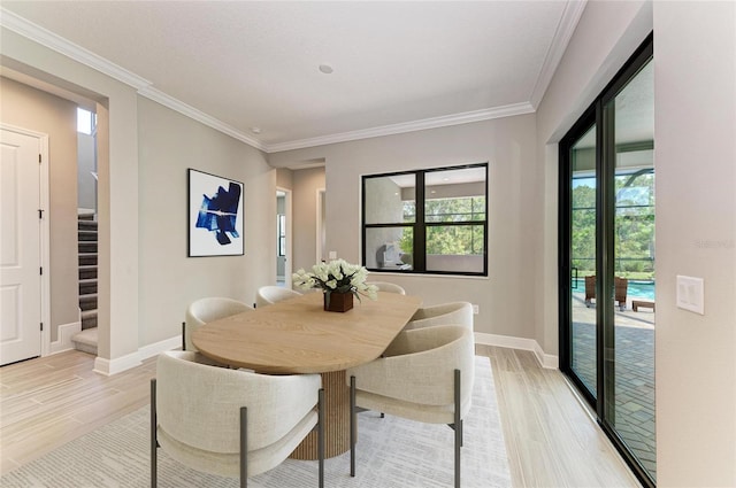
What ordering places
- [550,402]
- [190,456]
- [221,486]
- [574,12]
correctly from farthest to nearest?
[550,402] > [574,12] > [221,486] > [190,456]

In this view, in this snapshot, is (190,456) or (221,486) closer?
(190,456)

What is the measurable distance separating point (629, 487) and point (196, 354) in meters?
2.25

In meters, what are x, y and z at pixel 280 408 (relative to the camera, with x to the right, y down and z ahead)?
(-0.32, 0.60, 1.07)

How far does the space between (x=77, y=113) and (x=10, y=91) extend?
0.54m

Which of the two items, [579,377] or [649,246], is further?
[579,377]

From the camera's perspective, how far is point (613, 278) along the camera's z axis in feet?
6.10

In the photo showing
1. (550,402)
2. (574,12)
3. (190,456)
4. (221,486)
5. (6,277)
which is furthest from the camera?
(6,277)

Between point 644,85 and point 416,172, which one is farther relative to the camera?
point 416,172

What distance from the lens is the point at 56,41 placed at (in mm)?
2283

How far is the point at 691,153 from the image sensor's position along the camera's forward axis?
0.99 metres

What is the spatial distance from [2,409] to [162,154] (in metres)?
2.47

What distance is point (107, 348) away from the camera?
2.72 metres

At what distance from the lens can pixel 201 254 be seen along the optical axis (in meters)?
3.66

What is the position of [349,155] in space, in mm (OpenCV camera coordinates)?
(-271, -1264, 4215)

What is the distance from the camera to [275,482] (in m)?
1.49

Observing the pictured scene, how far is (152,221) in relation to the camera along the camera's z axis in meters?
3.12

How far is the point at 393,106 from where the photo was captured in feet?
11.0

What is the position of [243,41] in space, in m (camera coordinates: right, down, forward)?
(-0.97, -1.57, 2.29)

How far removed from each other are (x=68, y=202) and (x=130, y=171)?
118cm

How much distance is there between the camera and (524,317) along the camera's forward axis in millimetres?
3332

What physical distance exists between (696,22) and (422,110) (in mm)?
2670

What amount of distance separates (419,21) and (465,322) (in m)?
2.10
